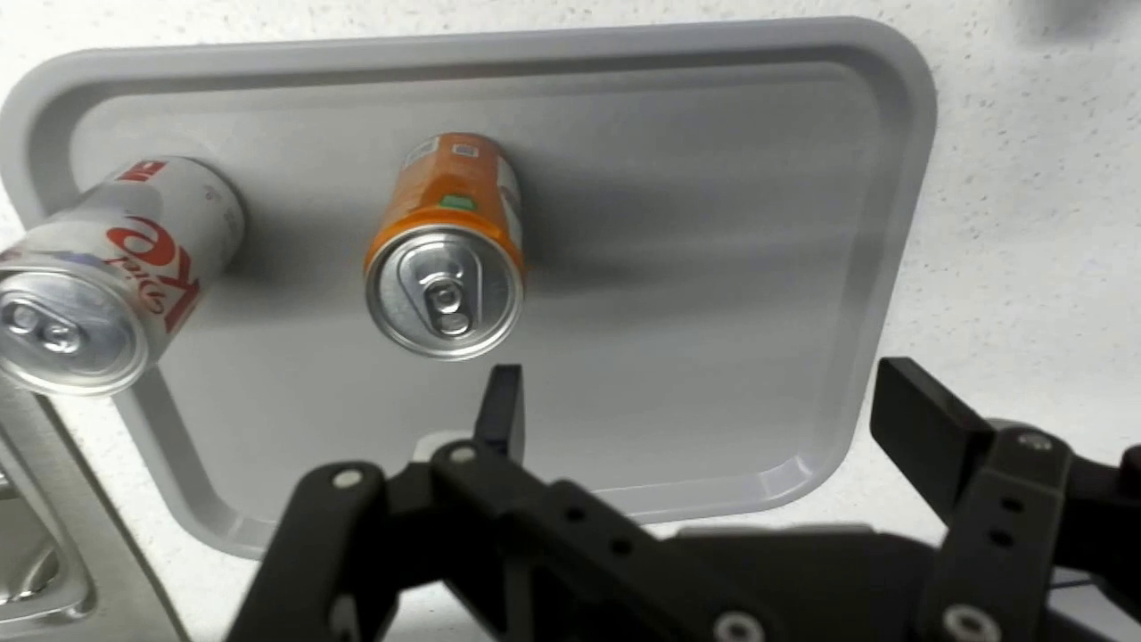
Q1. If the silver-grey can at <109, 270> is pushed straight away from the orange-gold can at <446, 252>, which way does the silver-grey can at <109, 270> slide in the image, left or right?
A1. Left

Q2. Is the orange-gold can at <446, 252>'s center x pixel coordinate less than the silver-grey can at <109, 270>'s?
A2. No

